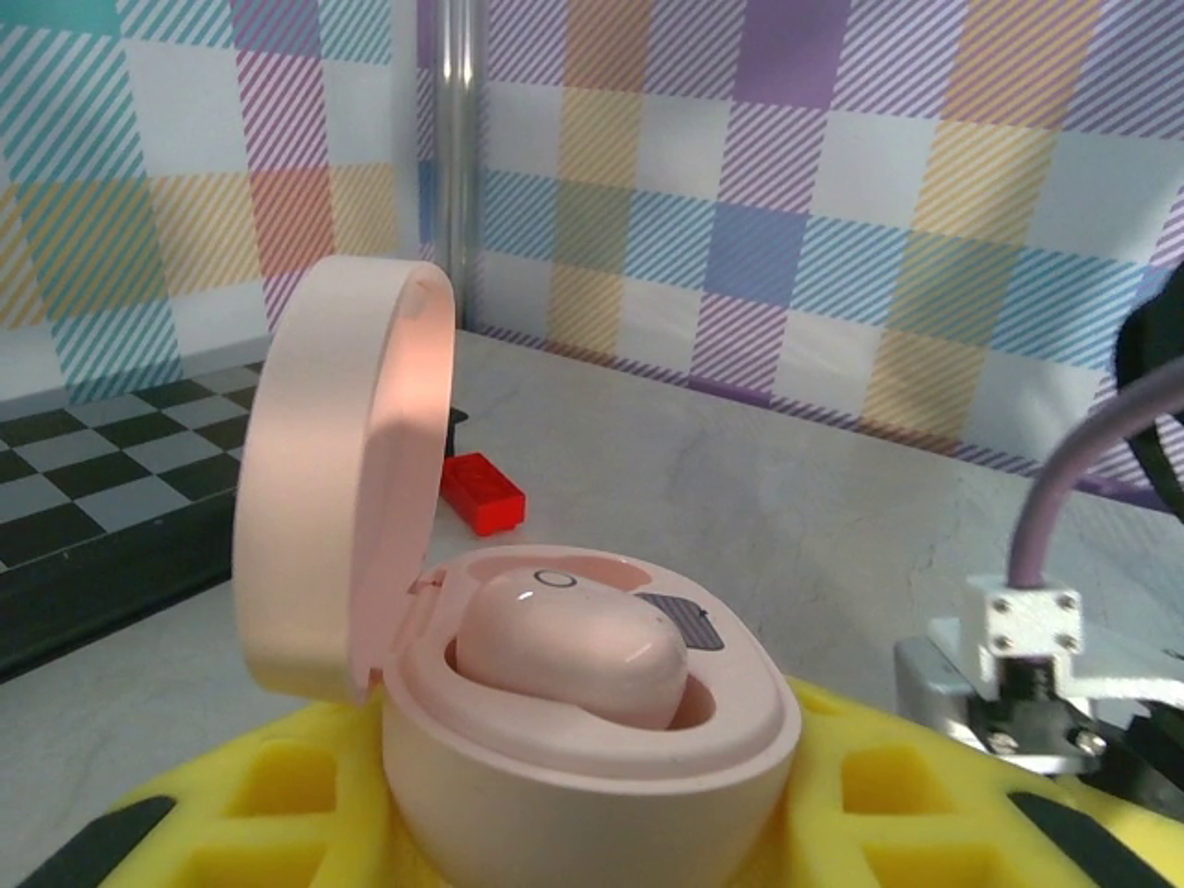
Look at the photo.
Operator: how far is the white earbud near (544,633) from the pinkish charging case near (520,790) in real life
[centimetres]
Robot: 1.3 centimetres
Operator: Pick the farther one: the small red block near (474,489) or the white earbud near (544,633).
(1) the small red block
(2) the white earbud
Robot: (1) the small red block
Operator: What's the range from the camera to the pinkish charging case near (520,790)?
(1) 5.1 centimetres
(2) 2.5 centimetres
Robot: (1) 5.1 centimetres
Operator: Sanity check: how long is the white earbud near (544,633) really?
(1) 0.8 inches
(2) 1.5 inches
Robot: (1) 0.8 inches
